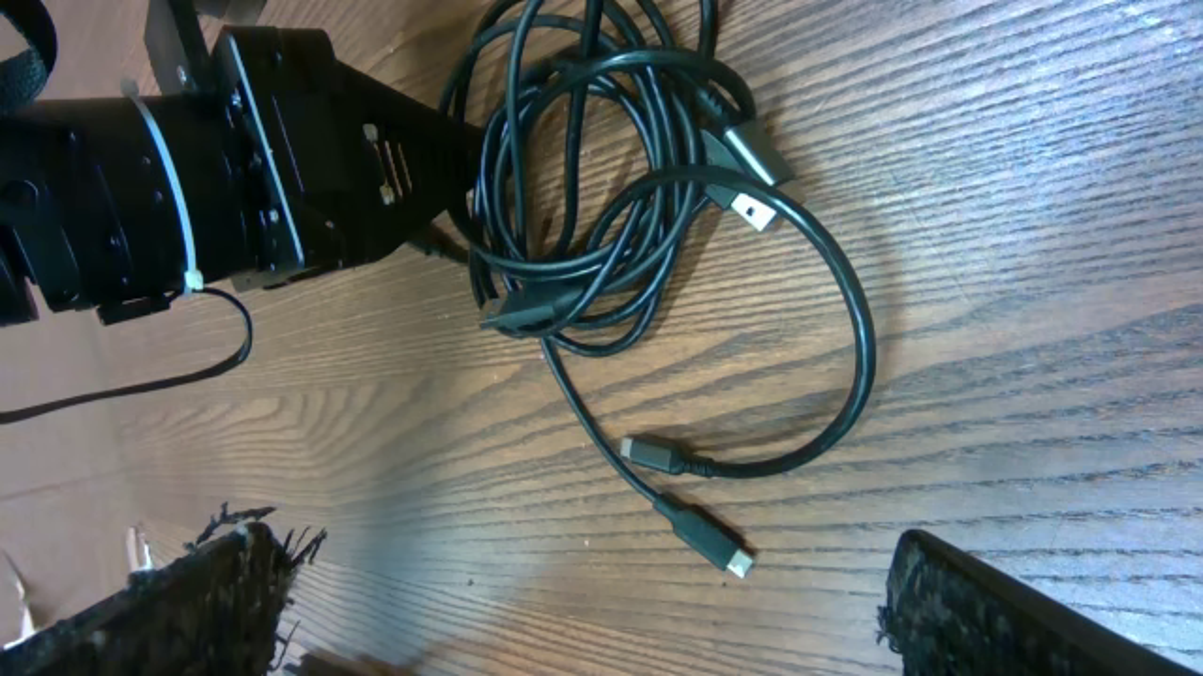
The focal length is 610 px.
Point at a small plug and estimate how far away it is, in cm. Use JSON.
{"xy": [703, 534], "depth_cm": 22.0}
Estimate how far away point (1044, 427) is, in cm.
15.5
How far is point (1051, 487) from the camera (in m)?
0.156
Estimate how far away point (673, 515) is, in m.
0.227
